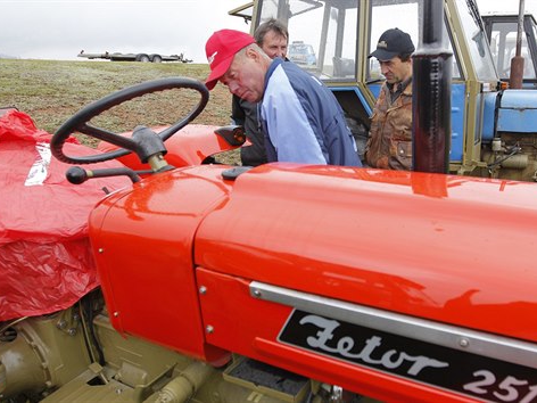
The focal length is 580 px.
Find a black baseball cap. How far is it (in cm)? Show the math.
Pixel: (393, 44)
Edges: (369, 55), (410, 38)
Apparent size = √((410 − 369)² + (55 − 38)²) = 44 px
True size ≈ 24.1 cm
Depth = focal length × true size ÷ apparent size = 580 × 24.1 ÷ 44 = 317.7 cm
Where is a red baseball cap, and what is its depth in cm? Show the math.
Pixel: (224, 51)
Edges: (205, 84), (237, 31)
Apparent size = √((237 − 205)² + (84 − 31)²) = 62 px
True size ≈ 24.3 cm
Depth = focal length × true size ÷ apparent size = 580 × 24.3 ÷ 62 = 227.3 cm
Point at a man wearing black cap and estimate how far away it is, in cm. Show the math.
Pixel: (393, 105)
Edges: (389, 167), (397, 29)
Apparent size = √((397 − 389)² + (167 − 29)²) = 138 px
True size ≈ 78.5 cm
Depth = focal length × true size ÷ apparent size = 580 × 78.5 ÷ 138 = 329.9 cm
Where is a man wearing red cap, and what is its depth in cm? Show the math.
Pixel: (282, 103)
Edges: (211, 36), (360, 165)
Apparent size = √((360 − 211)² + (165 − 36)²) = 197 px
True size ≈ 77.4 cm
Depth = focal length × true size ÷ apparent size = 580 × 77.4 ÷ 197 = 227.9 cm
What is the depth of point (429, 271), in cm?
140.3
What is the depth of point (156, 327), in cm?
174.5
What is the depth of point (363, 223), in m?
1.514
